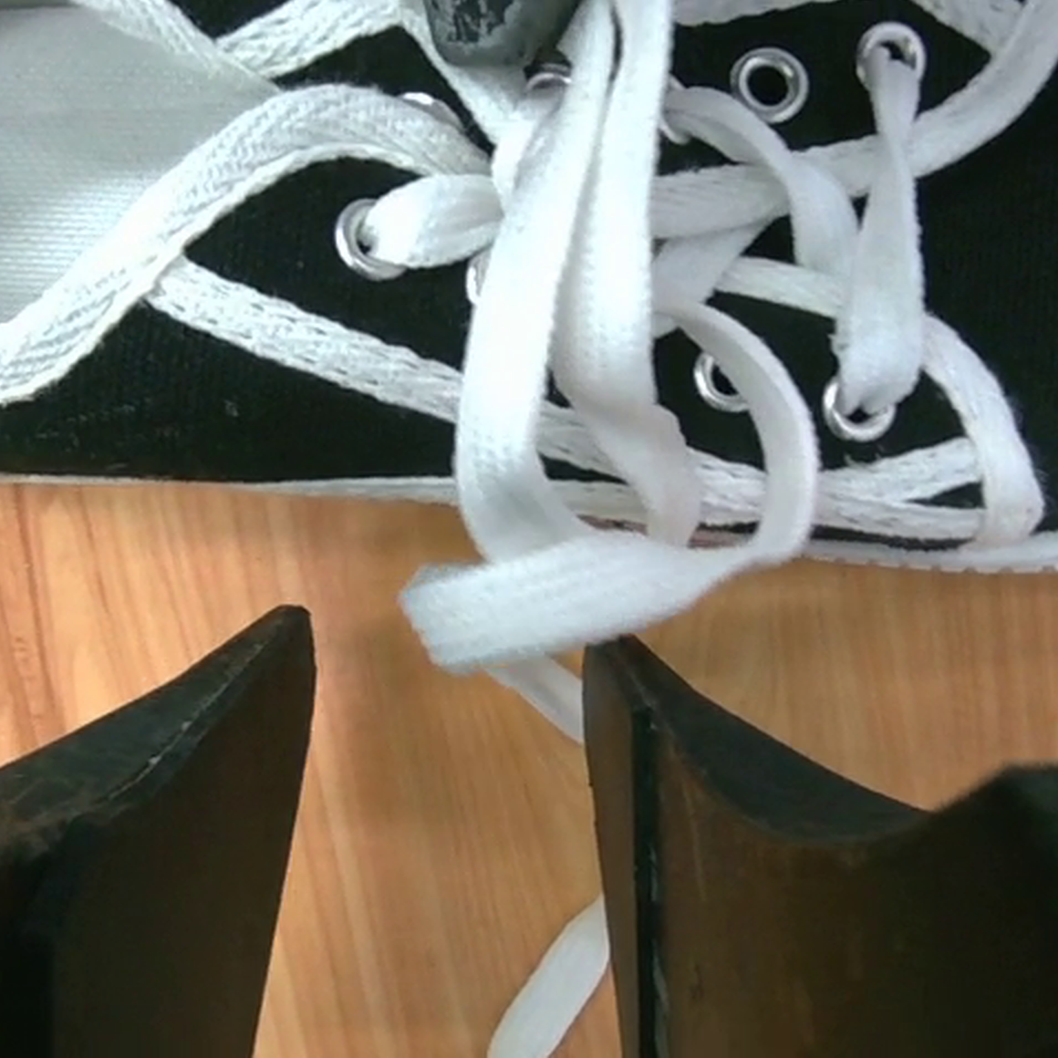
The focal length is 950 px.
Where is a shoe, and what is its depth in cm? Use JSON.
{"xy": [122, 237], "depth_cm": 9.0}
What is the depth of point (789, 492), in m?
0.100
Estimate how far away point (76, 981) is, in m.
0.061
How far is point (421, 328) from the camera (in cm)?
9.9
